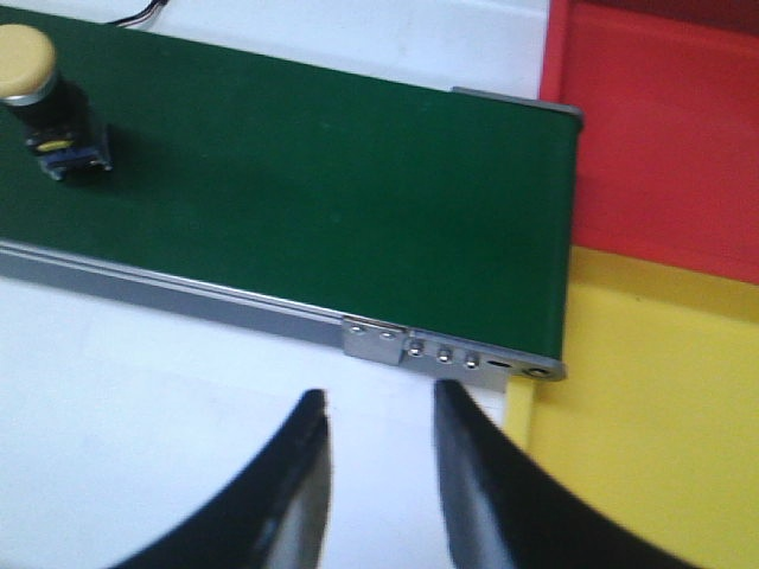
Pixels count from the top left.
Input: Looking at this image, is the red tray at (662, 76) placed to the right or the left of the yellow button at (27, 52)?
[A] right [B] left
Output: [A]
Input: When the red tray at (662, 76) is the comparison point, does the yellow button sit farther from the camera or closer to it?
[A] closer [B] farther
Output: [A]
Input: In the camera frame, which vertical direction should the end effector take to avoid the red tray at (662, 76): down or up?
[A] up [B] down
Output: [B]
